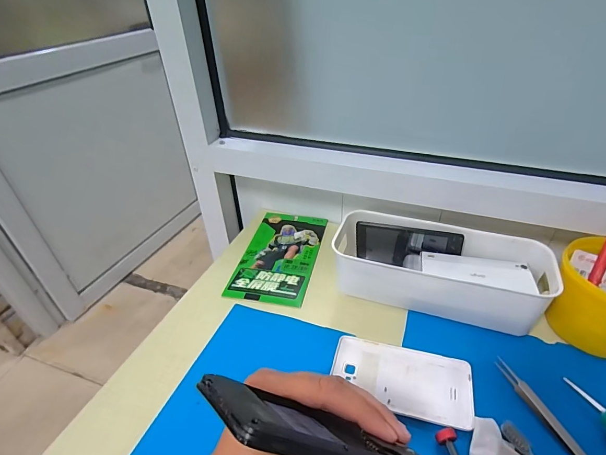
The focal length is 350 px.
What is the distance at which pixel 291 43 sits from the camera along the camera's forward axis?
69.0 centimetres

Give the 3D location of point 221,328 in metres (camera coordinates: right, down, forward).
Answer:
(-0.096, 0.120, 0.426)

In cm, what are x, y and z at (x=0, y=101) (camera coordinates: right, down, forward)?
(-86.1, -36.0, 106.0)

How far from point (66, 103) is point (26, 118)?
13.3 cm

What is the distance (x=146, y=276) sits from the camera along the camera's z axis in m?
1.563

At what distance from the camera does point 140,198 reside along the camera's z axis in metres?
1.555

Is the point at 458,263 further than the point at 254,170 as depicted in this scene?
No

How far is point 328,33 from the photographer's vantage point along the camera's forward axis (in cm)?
76.0

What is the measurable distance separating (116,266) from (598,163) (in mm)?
1676

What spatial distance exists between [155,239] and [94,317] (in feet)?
1.308

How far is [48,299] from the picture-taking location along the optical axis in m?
1.322

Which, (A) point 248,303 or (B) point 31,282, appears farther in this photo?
(B) point 31,282

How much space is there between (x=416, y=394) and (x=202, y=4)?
524 mm

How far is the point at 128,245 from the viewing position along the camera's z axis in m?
1.534

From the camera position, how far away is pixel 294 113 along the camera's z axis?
30.26 inches

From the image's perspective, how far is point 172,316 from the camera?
0.438 meters

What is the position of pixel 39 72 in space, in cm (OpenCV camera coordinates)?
(-80.2, -47.3, 112.9)

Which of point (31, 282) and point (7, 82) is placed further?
point (31, 282)

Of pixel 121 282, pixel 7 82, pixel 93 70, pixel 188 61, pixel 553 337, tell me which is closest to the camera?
pixel 553 337

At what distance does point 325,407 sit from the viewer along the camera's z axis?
0.210 m

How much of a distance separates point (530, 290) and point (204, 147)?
0.477 meters

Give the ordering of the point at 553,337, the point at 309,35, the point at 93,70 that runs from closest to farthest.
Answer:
the point at 553,337 → the point at 309,35 → the point at 93,70

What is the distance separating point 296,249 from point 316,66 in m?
0.474
